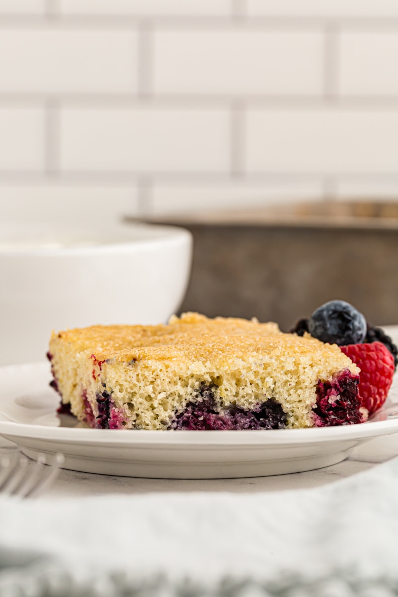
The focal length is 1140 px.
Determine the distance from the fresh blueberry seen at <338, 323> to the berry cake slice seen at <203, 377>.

71 millimeters

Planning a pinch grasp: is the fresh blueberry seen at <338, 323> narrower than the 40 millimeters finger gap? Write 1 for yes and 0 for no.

1

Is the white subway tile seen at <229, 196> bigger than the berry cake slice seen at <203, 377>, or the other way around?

The white subway tile is bigger in reality.

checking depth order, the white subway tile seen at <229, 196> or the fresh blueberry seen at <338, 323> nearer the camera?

The fresh blueberry is the nearer one.

